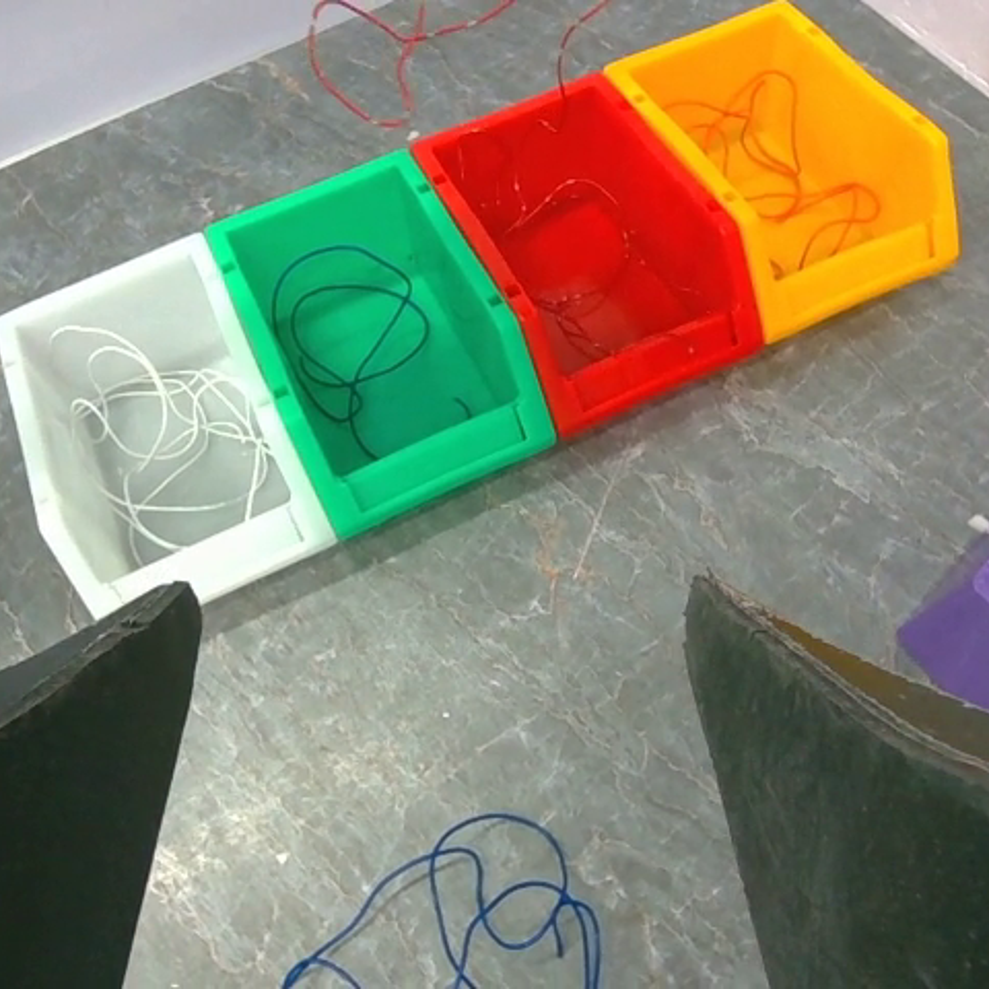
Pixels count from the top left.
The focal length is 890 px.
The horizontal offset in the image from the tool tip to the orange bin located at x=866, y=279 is 0.223 metres right.
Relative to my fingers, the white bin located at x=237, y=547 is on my left.
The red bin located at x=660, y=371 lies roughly 0.335 metres from the fingertips.
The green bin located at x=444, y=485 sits 0.293 metres from the gripper's fingertips.
